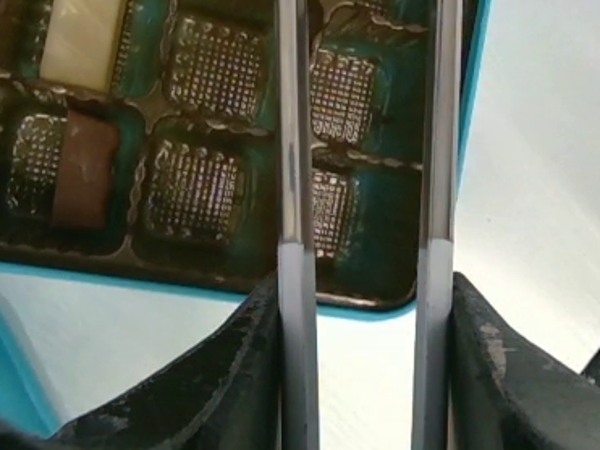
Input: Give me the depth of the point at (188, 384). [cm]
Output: approx. 9.1 centimetres
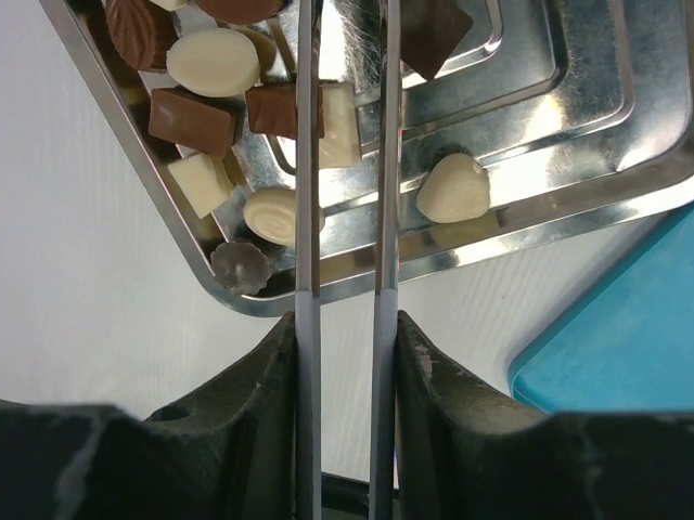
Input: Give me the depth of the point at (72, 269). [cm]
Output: approx. 26.8 centimetres
